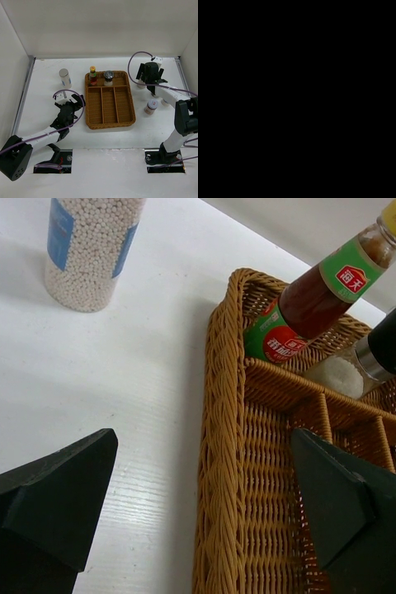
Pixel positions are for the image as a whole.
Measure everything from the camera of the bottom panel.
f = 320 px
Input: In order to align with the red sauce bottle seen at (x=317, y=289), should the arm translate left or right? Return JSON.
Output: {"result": "right"}
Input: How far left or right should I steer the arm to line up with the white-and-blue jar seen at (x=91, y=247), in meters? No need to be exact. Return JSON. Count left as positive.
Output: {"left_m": 0.08}
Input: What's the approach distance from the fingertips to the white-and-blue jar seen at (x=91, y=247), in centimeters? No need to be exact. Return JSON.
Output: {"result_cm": 15}
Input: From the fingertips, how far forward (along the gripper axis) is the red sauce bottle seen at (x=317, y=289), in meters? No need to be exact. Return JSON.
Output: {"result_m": 0.14}
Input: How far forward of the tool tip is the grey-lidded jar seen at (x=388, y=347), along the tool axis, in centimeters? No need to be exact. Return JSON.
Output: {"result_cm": 14}
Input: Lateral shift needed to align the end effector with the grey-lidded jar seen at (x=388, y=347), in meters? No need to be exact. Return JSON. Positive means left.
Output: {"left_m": -0.16}
